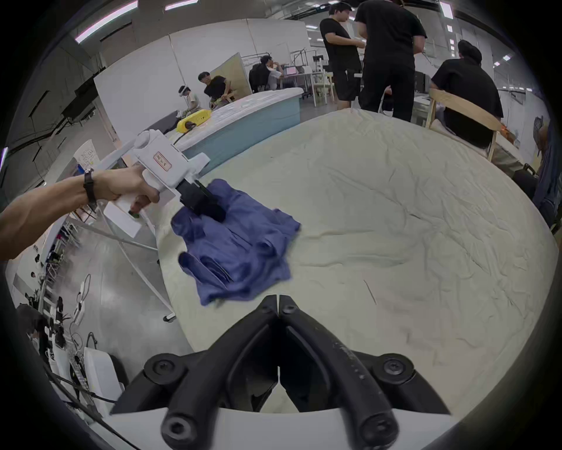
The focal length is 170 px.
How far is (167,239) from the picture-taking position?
37.3cm

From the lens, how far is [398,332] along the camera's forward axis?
0.516 feet

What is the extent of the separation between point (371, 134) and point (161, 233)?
2.573 feet

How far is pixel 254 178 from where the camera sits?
1.464 ft

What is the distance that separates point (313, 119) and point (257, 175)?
49.3cm

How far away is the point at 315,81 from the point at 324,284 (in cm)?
400.9

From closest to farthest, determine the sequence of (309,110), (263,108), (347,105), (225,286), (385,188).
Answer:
(225,286) < (385,188) < (263,108) < (347,105) < (309,110)

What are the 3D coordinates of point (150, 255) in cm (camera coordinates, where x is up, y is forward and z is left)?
(-26.6, 118.6, 117.7)

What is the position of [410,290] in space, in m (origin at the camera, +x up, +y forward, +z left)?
(-0.096, 0.186, -0.193)

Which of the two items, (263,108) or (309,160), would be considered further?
(263,108)

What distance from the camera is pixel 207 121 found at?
0.56 meters

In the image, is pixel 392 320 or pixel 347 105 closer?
pixel 392 320

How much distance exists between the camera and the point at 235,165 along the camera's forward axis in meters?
0.52

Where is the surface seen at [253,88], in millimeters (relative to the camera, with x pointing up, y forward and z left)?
(2600, 2442, 538)

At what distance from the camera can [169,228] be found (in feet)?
1.31

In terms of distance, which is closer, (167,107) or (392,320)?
(392,320)

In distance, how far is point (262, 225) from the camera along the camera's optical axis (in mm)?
284

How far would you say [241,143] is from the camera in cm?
56.1

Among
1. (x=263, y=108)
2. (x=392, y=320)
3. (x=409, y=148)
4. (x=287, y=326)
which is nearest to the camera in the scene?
(x=287, y=326)

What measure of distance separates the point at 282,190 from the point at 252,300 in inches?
9.95

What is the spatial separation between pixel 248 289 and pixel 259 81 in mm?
3501

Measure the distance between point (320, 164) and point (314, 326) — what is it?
0.42 metres

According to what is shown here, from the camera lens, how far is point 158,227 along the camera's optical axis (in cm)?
41.7
